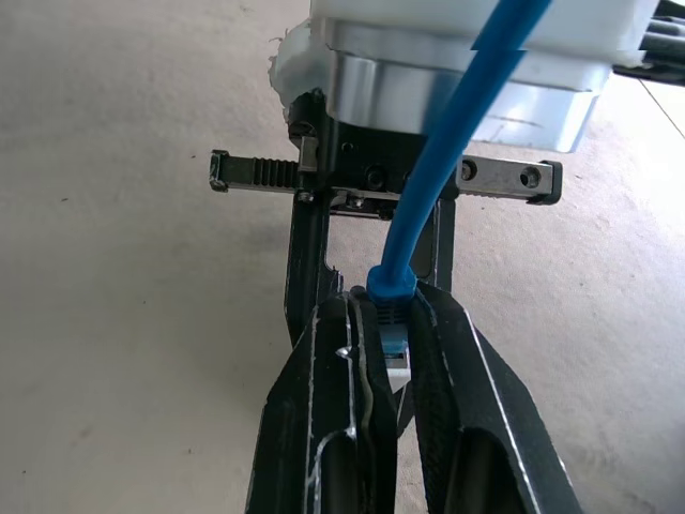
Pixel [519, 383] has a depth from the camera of six centimetres.
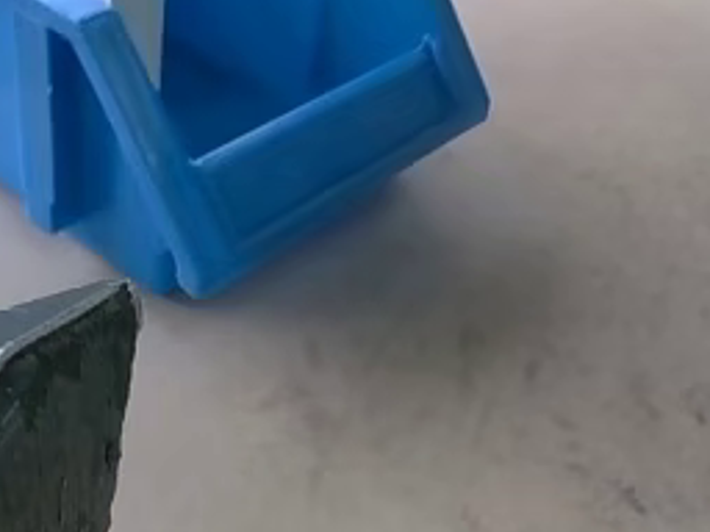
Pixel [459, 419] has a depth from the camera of twenty-seven centimetres.
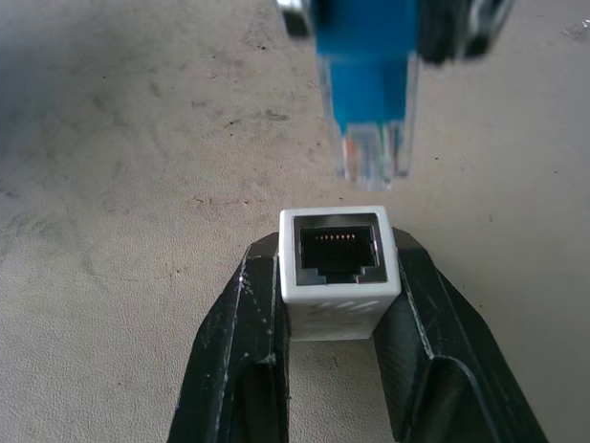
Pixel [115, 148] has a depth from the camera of thirteen centimetres.
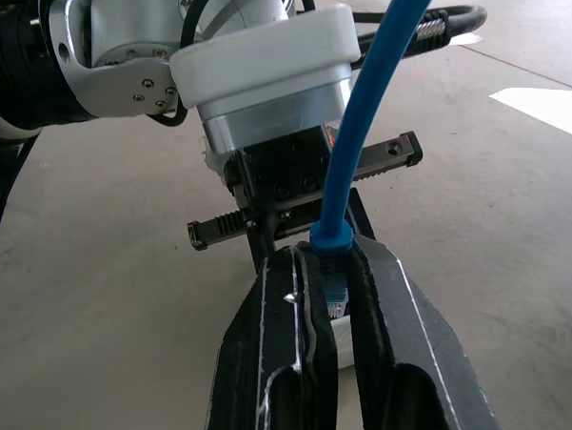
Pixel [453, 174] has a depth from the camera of twenty-two centimetres.
